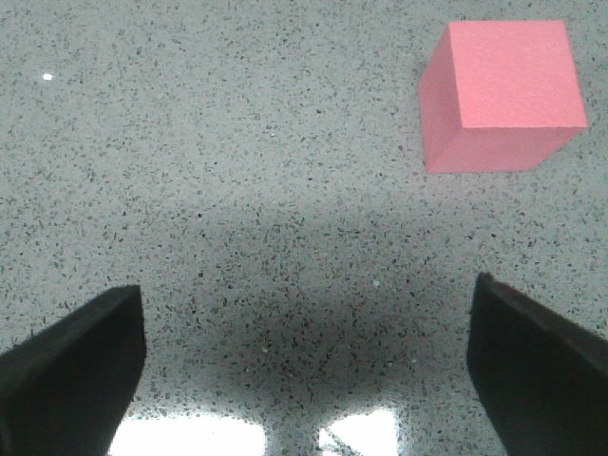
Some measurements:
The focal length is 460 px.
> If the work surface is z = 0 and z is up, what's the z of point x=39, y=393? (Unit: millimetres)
roughly 179 mm
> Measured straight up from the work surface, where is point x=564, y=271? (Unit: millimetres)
roughly 0 mm
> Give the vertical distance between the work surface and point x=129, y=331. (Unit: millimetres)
roughly 154 mm
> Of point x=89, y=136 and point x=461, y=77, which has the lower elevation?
point x=89, y=136
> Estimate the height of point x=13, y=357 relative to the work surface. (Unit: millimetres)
roughly 177 mm
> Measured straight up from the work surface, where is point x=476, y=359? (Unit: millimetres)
roughly 148 mm
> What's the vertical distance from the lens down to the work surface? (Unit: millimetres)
roughly 250 mm
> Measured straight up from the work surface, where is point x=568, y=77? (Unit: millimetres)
roughly 57 mm
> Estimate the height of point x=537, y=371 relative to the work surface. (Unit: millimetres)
roughly 168 mm
